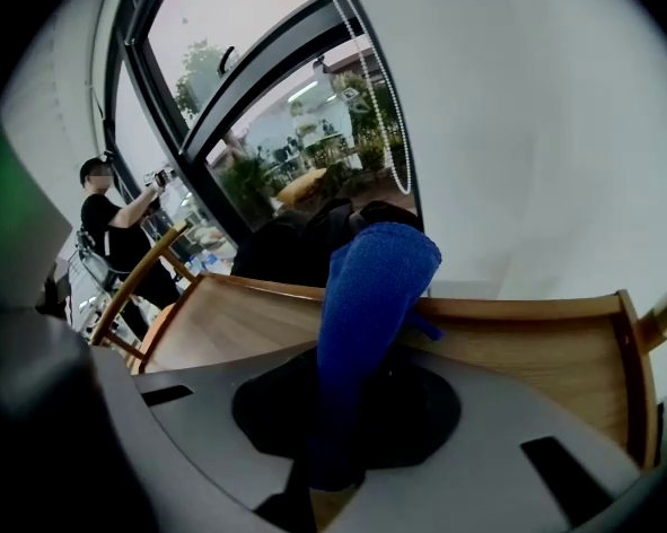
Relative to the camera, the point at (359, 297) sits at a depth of 7.5 cm.
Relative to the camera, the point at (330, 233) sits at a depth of 39.8 cm.
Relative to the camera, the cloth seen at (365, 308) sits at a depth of 7.5 cm.
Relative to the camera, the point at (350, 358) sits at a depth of 7.8 cm.
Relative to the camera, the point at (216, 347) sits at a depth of 17.7 cm.
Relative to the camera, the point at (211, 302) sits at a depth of 26.2 cm.
